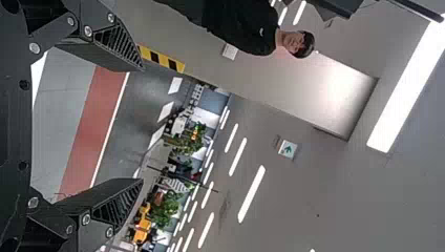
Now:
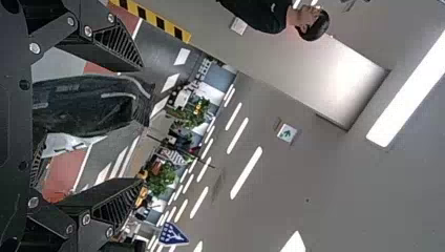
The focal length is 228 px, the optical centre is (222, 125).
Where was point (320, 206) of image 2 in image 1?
[332, 219]
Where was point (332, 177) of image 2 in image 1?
[339, 189]
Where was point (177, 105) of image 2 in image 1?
[175, 132]
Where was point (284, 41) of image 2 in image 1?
[275, 62]
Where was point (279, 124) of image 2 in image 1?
[279, 141]
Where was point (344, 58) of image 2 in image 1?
[334, 71]
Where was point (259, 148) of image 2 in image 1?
[262, 167]
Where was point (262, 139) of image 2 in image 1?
[264, 157]
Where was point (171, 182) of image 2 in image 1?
[175, 211]
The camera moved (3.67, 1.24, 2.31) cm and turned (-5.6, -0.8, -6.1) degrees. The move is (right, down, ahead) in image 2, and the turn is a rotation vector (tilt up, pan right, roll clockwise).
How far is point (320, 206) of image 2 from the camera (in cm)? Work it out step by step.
In image 1: (332, 219)
Lens distortion: small
Corrected for the turn = (332, 219) rotated by (5.6, 0.8, 6.1) degrees = (323, 205)
Parallax in x = 323 - 320 = 3 px, too small to triangulate
Estimated depth ≈ 228.4 cm
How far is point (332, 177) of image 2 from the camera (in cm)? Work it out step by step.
In image 1: (339, 189)
Lens distortion: small
Corrected for the turn = (339, 189) rotated by (5.6, 0.8, 6.1) degrees = (334, 178)
Parallax in x = 334 - 332 = 2 px, too small to triangulate
Estimated depth ≈ 230.5 cm
